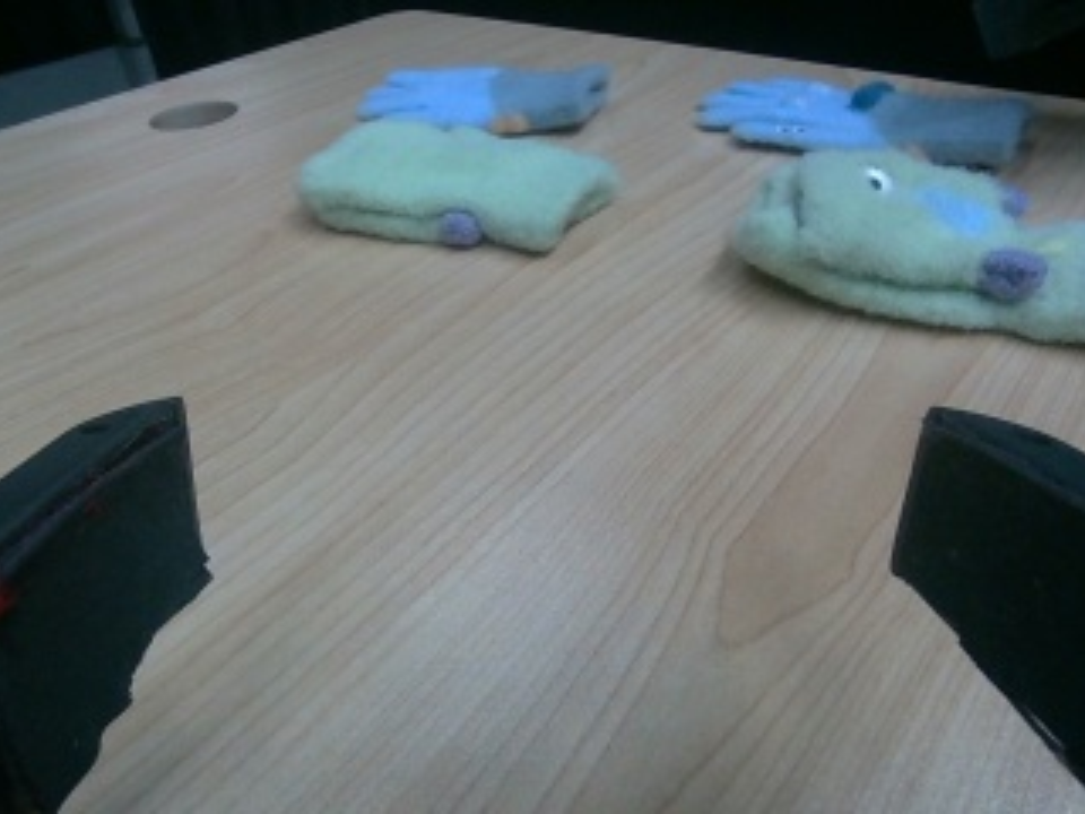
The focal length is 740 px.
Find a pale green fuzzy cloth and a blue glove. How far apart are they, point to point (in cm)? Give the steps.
Pale green fuzzy cloth: pixel (883, 228), depth: about 21.1 cm
Blue glove: pixel (795, 113), depth: about 32.6 cm
Gap across the image: about 8.3 cm
Depth gap = 32.6 - 21.1 = 11.5 cm
Distance = sqrt(gap across the image^2 + depth gap^2) = sqrt(8.3^2 + 11.5^2) = 14.2 cm
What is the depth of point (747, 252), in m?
0.23
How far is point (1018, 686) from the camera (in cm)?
7.5
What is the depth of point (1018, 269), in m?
0.20
